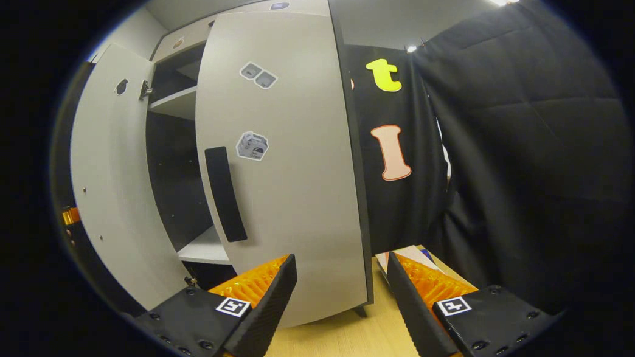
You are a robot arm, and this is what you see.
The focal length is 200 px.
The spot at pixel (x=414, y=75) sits 0.960 meters from the camera.
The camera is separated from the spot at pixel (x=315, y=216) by 0.334 meters.
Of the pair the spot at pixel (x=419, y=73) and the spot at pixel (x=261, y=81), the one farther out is the spot at pixel (x=419, y=73).
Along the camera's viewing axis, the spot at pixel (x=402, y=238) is 0.943 meters out.
